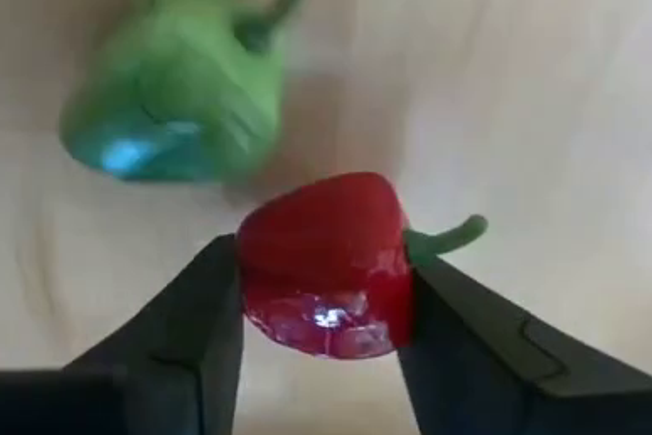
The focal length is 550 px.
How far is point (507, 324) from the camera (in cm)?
7.2
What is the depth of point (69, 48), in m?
0.097
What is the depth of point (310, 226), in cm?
9.2
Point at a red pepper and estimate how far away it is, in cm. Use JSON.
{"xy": [329, 247], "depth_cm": 8.9}
